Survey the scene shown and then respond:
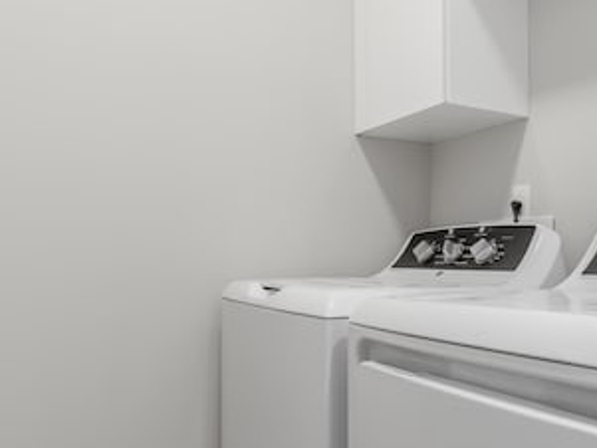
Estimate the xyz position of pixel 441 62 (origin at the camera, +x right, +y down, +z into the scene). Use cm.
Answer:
(36, -40, 146)

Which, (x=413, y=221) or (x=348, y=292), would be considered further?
(x=413, y=221)

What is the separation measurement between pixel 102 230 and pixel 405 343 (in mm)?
995

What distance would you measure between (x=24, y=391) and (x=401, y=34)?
4.25 ft

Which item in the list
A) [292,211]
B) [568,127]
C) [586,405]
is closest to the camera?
[586,405]

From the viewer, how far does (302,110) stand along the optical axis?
5.80 ft

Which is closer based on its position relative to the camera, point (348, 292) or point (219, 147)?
point (348, 292)

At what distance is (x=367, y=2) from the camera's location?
178 cm

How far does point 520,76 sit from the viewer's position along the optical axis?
1.56m

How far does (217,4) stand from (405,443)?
1341mm

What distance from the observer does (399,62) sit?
1620 mm

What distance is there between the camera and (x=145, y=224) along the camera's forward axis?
1.56 metres

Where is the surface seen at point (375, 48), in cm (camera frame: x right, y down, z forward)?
(23, -51, 173)

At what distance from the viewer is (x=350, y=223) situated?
1.81 metres

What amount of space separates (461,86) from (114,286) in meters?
1.00

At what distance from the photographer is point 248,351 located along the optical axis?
1.29 m

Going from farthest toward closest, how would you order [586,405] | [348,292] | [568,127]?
[568,127], [348,292], [586,405]

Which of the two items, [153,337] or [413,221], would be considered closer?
[153,337]

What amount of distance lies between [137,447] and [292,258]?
0.63 meters

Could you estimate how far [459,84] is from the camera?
4.83ft

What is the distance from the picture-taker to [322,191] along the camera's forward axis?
1.78 meters

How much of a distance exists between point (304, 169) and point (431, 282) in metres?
0.53

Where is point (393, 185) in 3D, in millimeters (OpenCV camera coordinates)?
(315, -124, 1897)
